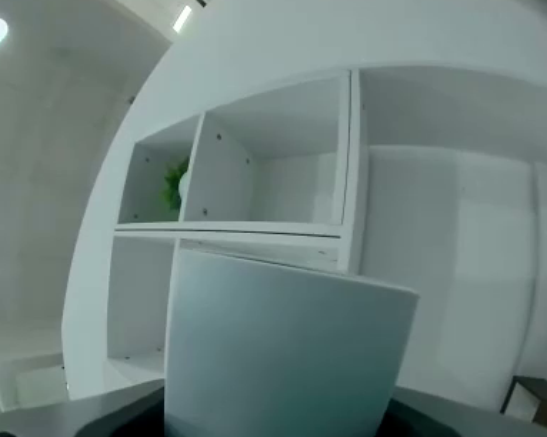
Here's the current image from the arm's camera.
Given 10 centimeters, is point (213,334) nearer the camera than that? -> yes
